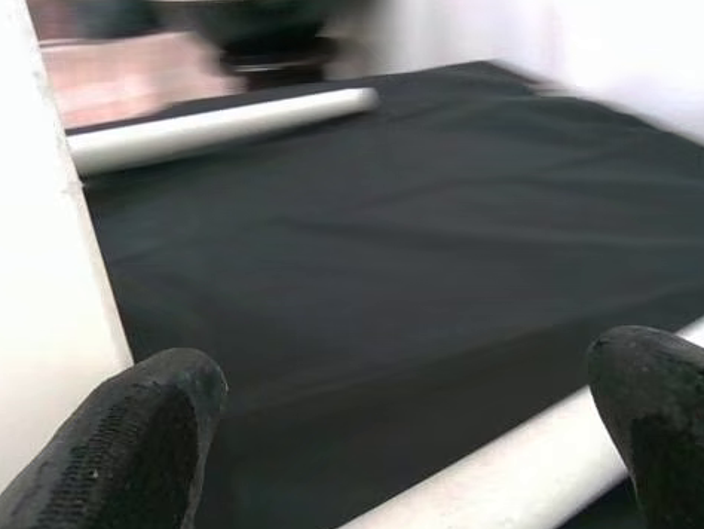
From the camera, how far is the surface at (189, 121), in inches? 23.3 inches
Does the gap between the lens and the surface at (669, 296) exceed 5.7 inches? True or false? true
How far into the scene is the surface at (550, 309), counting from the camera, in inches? 13.7 inches
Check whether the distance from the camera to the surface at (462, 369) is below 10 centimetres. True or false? false
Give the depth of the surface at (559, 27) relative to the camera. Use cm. 77.0 centimetres
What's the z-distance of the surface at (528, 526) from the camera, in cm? 18.5 centimetres
